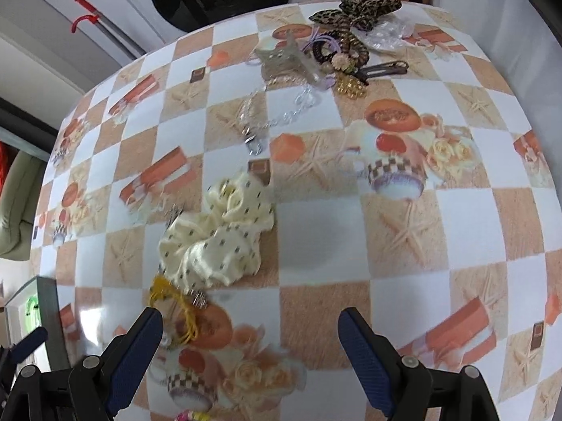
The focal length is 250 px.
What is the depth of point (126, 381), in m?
0.071
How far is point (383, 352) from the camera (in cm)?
7.4
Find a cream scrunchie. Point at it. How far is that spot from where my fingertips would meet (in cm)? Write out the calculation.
Where the fingertips would meet: pixel (251, 313), depth ~ 12.9 cm
Cream scrunchie: pixel (205, 250), depth ~ 15.7 cm
Forward = object depth - fingertip depth = 15.7 - 12.9 = 2.8 cm
Right of the fingertips ~ -2.9 cm
Down from the fingertips ~ -3.3 cm
Total distance = sqrt(forward**2 + right**2 + down**2) = sqrt(2.8**2 + (-2.9)**2 + (-3.3)**2) = 5.2 cm
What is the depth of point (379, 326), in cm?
15.1
